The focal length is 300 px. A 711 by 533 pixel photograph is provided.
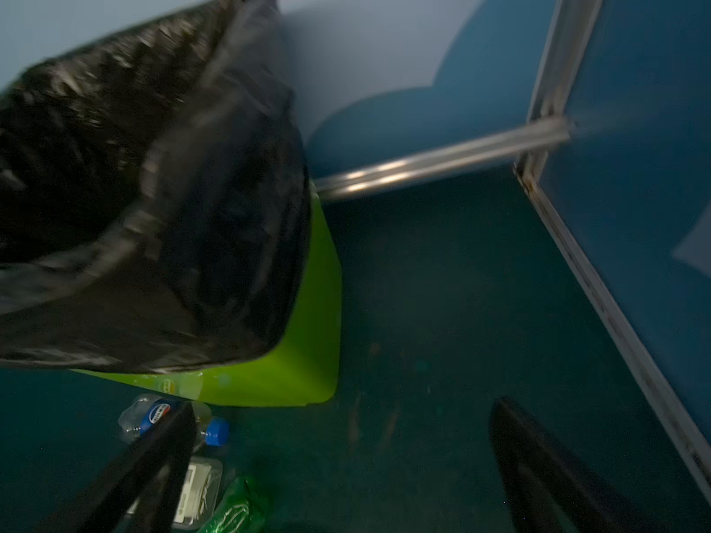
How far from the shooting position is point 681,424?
35.4cm

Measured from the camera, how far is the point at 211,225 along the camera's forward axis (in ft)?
0.500

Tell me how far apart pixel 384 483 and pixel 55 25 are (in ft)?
2.124

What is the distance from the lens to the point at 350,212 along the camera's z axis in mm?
583

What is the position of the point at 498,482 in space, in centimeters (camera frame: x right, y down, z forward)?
(15.1, 21.6, 35.5)

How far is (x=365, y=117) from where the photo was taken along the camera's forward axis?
48.4 cm

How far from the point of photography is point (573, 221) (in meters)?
0.508

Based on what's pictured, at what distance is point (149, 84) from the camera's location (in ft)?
0.986

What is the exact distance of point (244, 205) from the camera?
182 mm

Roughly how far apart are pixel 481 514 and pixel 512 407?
335mm

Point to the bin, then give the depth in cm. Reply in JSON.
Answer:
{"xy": [274, 383], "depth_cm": 32.0}

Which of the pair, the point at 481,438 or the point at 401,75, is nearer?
the point at 481,438

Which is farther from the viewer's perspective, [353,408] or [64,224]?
[353,408]

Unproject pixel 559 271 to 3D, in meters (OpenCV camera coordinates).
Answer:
(0.285, 0.004, 0.453)

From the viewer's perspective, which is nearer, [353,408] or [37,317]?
[37,317]

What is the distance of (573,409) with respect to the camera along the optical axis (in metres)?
0.374

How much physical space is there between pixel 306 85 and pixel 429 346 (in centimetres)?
39.6

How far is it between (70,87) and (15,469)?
568mm
